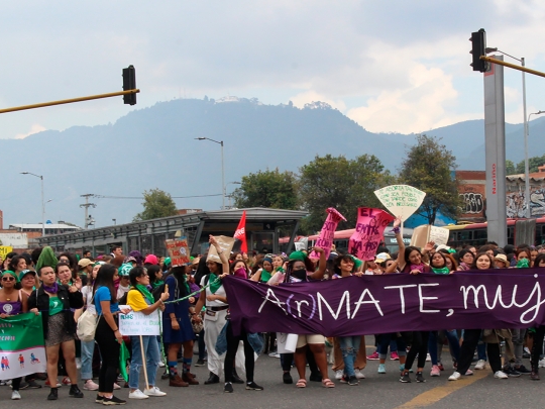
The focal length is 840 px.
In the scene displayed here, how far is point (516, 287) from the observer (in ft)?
35.2

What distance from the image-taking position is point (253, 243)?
27.2 m

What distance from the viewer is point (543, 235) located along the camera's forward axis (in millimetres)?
30410

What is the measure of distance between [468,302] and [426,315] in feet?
1.90

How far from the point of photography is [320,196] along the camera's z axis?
57669 mm

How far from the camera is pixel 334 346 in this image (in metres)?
11.2

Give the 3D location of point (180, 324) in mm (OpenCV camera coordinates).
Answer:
(-1222, 1589, 11125)

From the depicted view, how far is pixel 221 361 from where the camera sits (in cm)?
1112

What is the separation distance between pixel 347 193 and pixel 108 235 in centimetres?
2895

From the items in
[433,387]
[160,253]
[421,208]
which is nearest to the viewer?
[433,387]

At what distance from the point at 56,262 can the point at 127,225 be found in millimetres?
17866

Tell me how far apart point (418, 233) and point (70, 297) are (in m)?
8.64

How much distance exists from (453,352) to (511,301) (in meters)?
1.13

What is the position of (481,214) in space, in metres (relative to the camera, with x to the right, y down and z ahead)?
(17.83, 0.86, 71.46)

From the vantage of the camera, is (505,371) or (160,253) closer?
(505,371)

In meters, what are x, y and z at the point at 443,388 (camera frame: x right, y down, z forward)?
(2.06, 2.21, 10.09)

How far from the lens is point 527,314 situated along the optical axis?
10.6 m

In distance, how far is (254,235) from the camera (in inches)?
1071

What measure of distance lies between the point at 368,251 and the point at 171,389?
3.85 metres

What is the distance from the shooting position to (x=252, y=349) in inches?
417

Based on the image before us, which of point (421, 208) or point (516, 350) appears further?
point (421, 208)

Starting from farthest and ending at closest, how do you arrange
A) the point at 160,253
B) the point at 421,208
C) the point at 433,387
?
the point at 421,208
the point at 160,253
the point at 433,387

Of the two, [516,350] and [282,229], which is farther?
[282,229]
